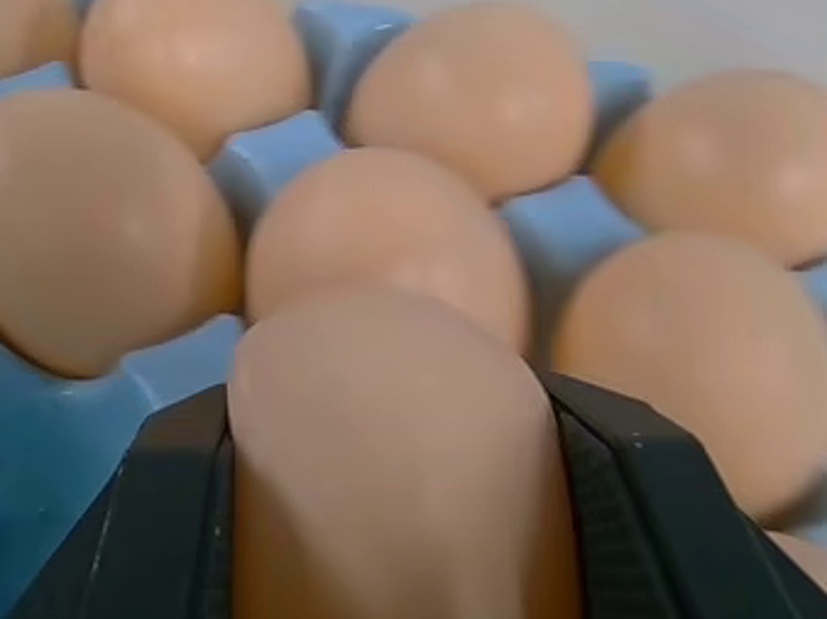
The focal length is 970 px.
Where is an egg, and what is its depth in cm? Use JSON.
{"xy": [89, 226], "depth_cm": 12.8}
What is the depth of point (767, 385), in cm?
12.4
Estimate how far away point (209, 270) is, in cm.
13.5
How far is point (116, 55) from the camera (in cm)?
15.7
